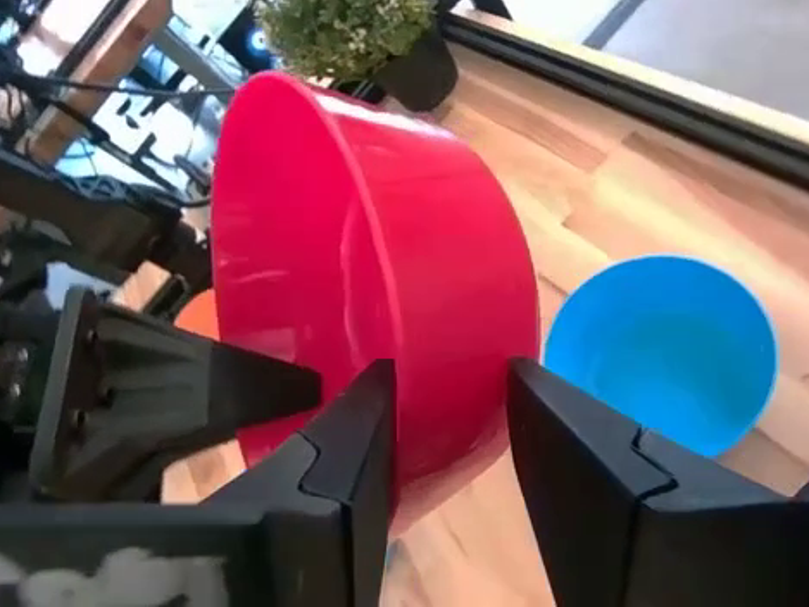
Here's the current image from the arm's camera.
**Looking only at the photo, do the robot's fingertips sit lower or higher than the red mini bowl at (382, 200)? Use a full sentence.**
In the photo, the robot's fingertips appear lower than the red mini bowl at (382, 200).

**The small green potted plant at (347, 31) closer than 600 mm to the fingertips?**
yes

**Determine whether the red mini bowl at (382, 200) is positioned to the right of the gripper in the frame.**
no

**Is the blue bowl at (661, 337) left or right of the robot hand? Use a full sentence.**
With the gripper as reference, the blue bowl at (661, 337) sits to the right.

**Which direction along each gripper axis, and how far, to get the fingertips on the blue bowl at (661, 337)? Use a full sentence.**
In the end effector's own frame, reaching the blue bowl at (661, 337) takes a move of 142 mm right, 88 mm down and 216 mm forward.

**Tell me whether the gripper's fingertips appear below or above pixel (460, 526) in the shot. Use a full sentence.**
The gripper's fingertips appear above pixel (460, 526) in the shot.

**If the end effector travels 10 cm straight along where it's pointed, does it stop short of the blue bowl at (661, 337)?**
yes

